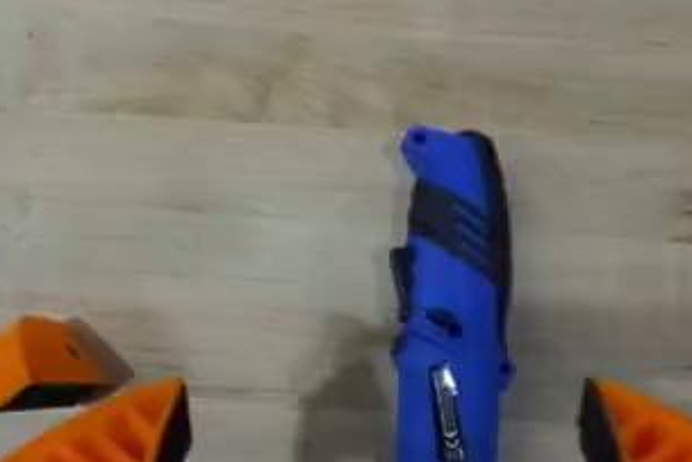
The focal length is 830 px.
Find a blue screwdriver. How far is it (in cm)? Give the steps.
Pixel: (454, 258)
Edges: (399, 377), (508, 377)
Size in pixels = 508 - 399 = 109 px
True size ~ 5.0 cm
Distance = focal length * true size / size in pixels = 830 * 5.0 / 109 = 38.1 cm
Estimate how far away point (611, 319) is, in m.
0.408
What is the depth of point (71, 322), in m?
0.411
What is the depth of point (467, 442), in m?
0.365
